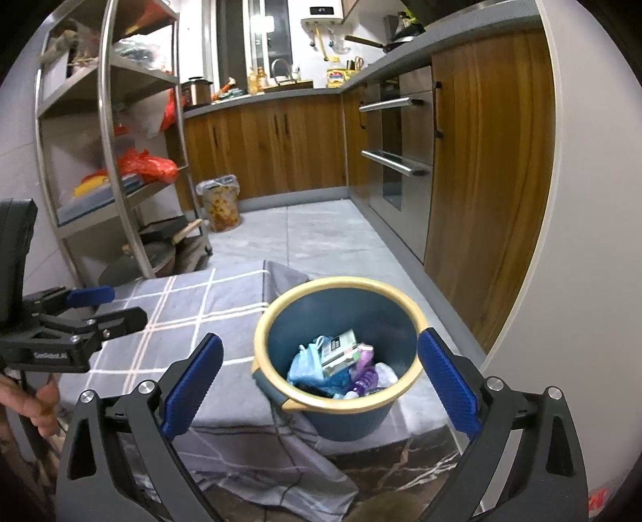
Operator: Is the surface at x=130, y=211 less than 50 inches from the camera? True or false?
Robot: true
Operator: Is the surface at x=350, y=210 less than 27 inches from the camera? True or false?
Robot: false
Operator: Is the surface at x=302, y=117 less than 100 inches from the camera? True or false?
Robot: true
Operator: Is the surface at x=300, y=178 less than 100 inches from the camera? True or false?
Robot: true
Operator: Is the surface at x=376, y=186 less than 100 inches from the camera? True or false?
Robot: true
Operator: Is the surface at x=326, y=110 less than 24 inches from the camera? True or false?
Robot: false
